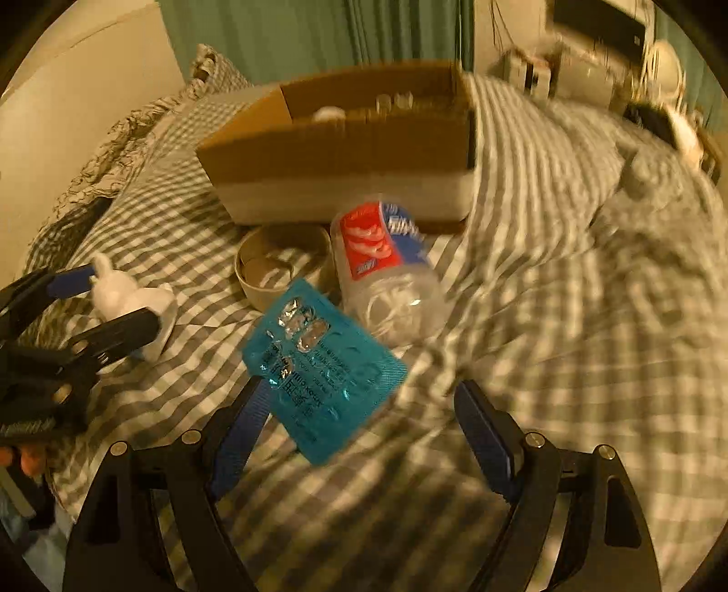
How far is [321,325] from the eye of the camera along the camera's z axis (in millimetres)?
156

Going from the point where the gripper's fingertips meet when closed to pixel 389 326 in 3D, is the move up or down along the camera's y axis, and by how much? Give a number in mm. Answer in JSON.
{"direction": "up", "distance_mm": 25}

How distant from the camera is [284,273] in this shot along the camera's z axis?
23.1 cm

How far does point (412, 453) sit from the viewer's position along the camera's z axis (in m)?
0.130

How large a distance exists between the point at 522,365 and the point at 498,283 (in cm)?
7.9

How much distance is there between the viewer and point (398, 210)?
0.176 metres

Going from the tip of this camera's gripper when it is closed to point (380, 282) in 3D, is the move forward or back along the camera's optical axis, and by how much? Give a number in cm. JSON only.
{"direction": "forward", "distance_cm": 2.1}

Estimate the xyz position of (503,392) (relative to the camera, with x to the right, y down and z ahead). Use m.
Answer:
(0.074, 0.046, 0.130)

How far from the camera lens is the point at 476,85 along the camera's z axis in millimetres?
406

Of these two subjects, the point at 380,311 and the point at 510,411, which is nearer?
the point at 510,411

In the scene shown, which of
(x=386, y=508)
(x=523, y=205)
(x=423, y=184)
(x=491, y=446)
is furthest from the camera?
(x=523, y=205)

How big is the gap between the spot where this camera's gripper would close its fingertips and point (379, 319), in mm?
37

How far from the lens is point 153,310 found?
0.113 meters

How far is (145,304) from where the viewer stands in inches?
4.76

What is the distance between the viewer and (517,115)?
0.338 m

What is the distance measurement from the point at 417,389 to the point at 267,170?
18.4 centimetres

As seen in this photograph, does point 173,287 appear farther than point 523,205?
No

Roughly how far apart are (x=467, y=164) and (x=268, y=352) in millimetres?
175

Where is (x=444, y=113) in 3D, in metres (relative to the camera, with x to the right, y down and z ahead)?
(0.046, -0.110, 0.129)

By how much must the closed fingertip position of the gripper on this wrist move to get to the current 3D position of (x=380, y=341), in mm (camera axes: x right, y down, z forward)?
(9, -15, 39)

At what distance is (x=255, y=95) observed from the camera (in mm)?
474

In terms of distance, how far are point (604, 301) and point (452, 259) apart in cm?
12.6

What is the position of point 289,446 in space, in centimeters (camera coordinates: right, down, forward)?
(-3.9, 7.4, 13.2)

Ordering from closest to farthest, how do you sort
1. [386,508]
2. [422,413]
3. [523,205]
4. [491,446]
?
[491,446] → [386,508] → [422,413] → [523,205]

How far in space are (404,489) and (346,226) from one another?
0.501 ft

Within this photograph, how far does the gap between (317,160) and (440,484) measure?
0.205 m
